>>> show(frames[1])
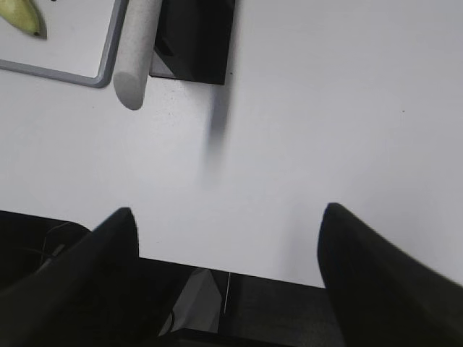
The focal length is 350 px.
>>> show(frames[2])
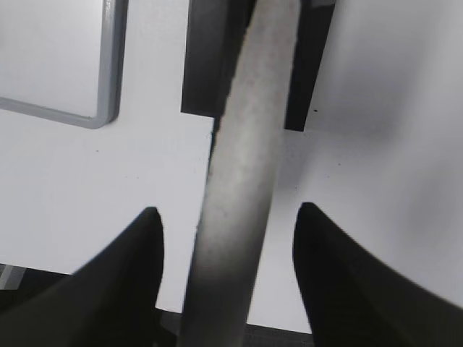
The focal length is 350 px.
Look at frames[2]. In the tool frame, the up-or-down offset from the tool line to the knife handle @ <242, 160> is 3.9 cm up.
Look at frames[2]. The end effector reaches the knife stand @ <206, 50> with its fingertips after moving 1.1 cm left, 4.6 cm up and 11.3 cm forward.
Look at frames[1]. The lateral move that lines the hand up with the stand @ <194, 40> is 2.8 cm left.
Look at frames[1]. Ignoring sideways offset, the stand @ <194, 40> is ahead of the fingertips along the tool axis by 25.3 cm.
